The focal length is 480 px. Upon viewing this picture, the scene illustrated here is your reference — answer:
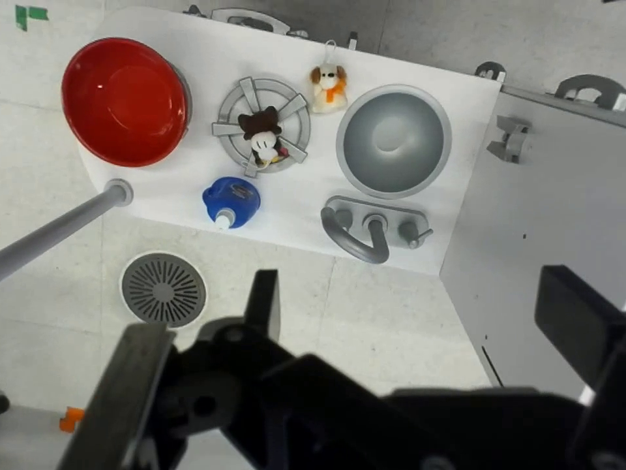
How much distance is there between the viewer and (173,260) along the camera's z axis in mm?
1288

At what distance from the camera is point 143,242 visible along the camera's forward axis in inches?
50.66

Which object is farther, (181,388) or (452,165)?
(452,165)

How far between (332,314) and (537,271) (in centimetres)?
86.5

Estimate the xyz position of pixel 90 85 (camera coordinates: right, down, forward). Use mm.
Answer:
(-287, -193, 627)

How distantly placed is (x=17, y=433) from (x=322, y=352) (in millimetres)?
1037

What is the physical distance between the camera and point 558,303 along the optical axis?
14.7cm

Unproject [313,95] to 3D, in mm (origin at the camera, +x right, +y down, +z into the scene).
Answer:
(1, -193, 663)

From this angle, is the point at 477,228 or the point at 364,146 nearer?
the point at 477,228

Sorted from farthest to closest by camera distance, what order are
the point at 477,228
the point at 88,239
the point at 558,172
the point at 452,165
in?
the point at 88,239 > the point at 452,165 > the point at 477,228 > the point at 558,172

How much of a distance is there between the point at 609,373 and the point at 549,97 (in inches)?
20.00

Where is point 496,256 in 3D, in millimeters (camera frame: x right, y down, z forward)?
(213, 25, 549)

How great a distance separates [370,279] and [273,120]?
0.684 metres

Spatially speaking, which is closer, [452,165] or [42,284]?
[452,165]

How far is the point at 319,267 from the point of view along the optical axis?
123.7cm

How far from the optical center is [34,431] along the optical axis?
154.4 cm

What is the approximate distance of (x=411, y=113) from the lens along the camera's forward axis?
67.6 centimetres

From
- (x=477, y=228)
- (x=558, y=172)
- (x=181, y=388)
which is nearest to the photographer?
(x=181, y=388)

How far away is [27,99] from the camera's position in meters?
1.153

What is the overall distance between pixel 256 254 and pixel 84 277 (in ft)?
1.637

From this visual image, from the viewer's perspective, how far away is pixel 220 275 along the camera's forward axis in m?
1.288

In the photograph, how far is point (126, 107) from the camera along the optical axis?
0.662 m

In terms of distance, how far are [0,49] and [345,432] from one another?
1.341 meters
